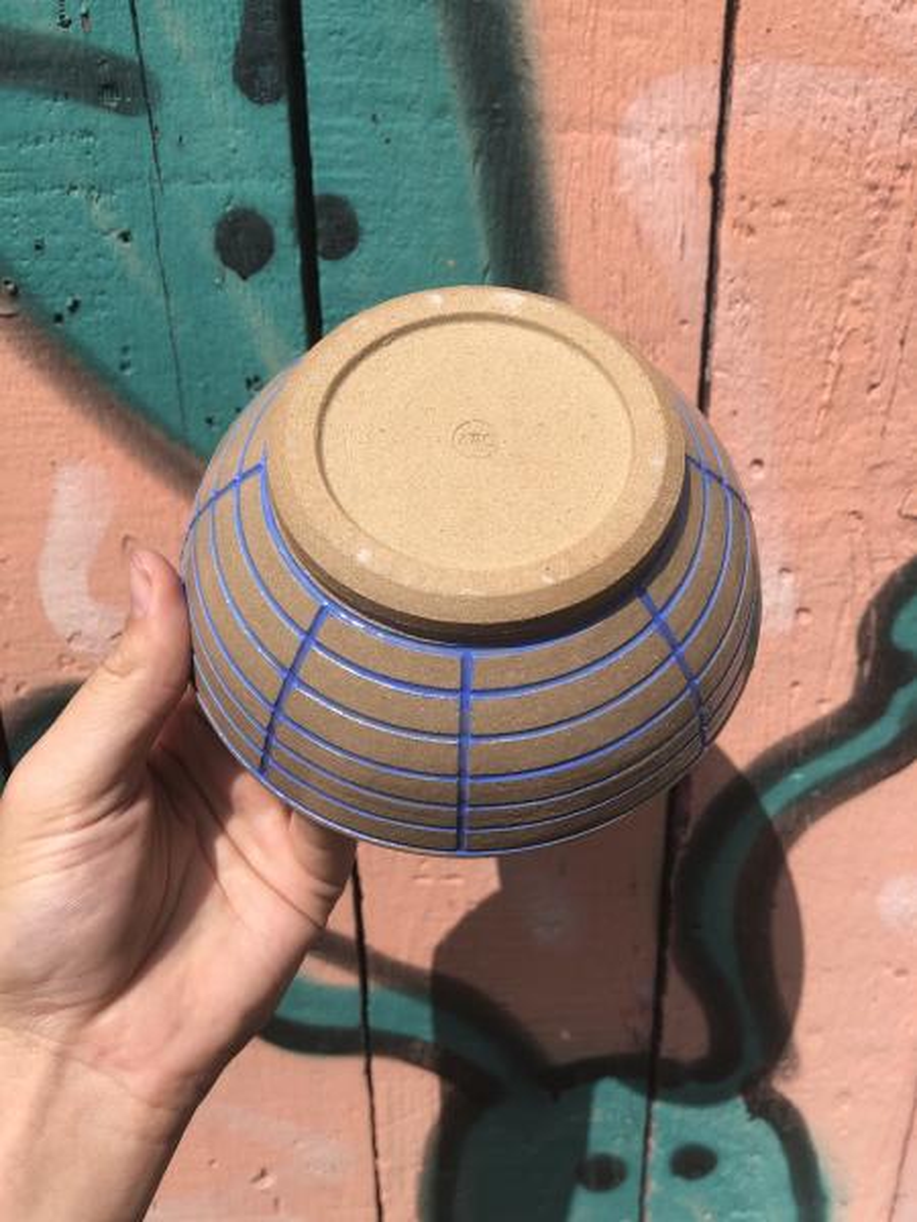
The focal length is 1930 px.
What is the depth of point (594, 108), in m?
0.63
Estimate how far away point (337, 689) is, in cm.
51.1
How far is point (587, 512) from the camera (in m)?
0.51
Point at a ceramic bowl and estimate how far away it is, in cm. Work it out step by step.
Location: (471, 577)
Opposite edges: (194, 622), (752, 532)
Size in pixels = sqrt((752 - 194)^2 + (622 - 532)^2) = 565 px
Actual size ≈ 15.2 cm
Distance from the camera = focal length * actual size / size in pixels = 1930 * 15.2 / 565 = 51.9 cm
